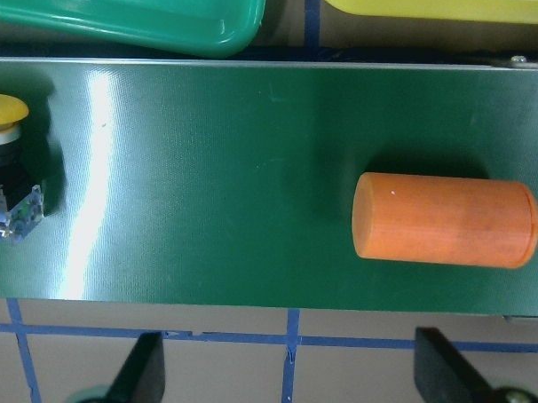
planar fingertip move to the green tray @ 197,16	left by 50 mm, then up by 157 mm
